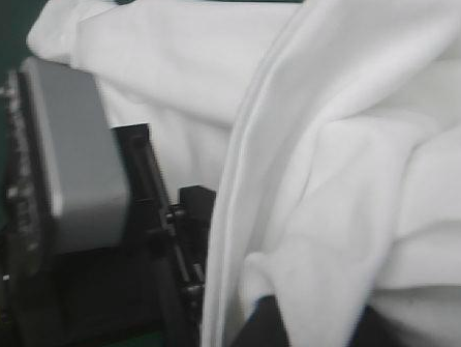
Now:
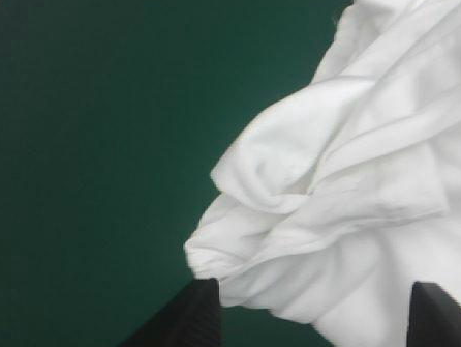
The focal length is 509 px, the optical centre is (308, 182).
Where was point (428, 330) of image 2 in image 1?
on the gripper
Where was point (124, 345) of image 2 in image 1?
on the gripper
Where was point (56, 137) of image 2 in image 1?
out of view
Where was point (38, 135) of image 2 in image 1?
out of view
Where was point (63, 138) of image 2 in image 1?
out of view
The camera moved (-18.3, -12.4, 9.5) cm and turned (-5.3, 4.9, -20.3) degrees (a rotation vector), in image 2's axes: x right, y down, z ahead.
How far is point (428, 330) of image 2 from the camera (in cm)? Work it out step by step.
In image 1: it moves with the camera, so can't triangulate
Depth ≈ 10.3 cm
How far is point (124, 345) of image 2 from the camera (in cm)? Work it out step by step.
In image 1: it moves with the camera, so can't triangulate
Depth ≈ 8.8 cm
